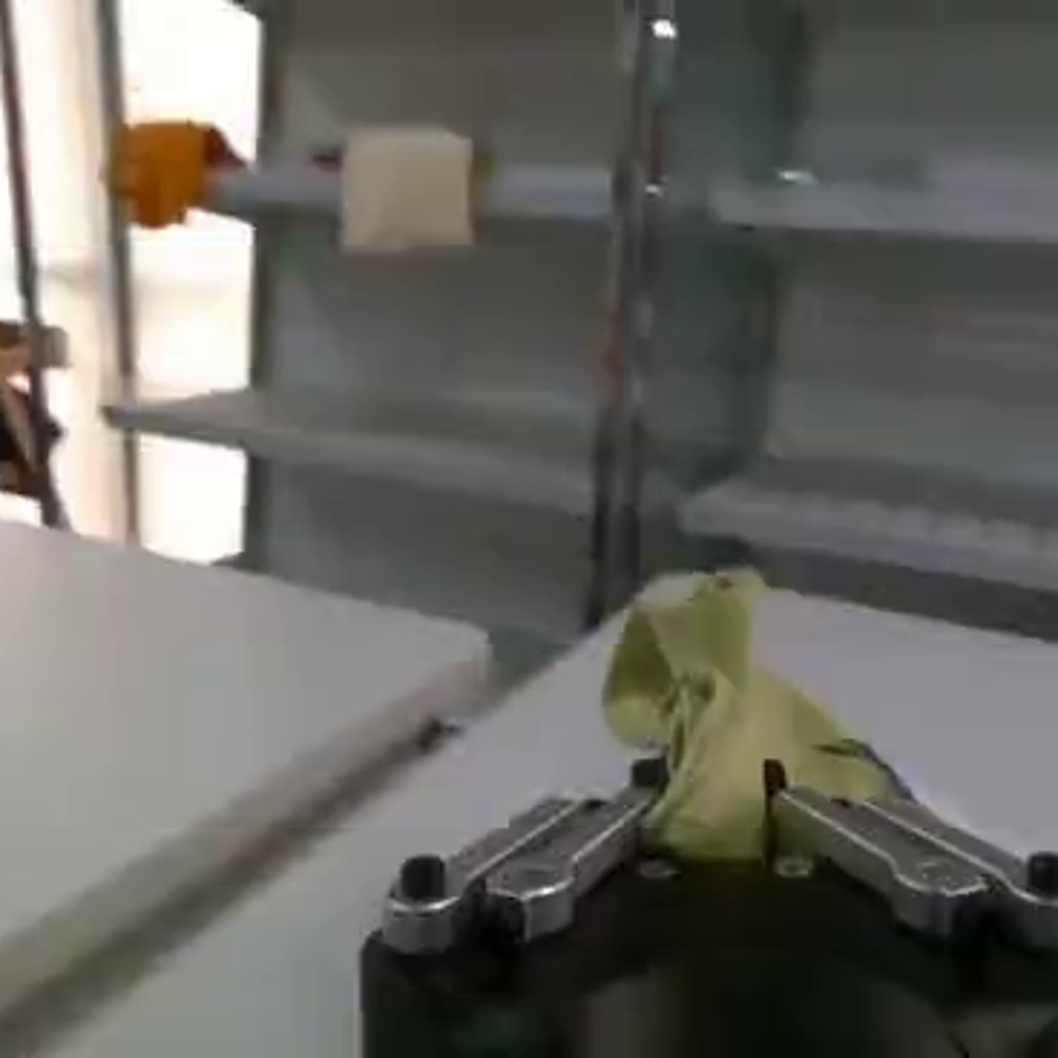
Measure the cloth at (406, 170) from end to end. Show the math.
True size ≈ 14.6 cm
Edges: (406, 127), (406, 248)
Apparent size = 248 - 127 = 121 px
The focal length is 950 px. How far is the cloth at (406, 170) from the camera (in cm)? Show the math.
Distance = focal length × true size / apparent size = 950 × 14.6 / 121 = 114.6 cm
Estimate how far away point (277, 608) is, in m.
0.539
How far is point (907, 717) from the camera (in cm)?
47.1
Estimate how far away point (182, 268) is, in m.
2.049
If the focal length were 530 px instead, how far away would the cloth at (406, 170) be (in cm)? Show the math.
Distance = focal length × true size / apparent size = 530 × 14.6 / 121 = 64.0 cm
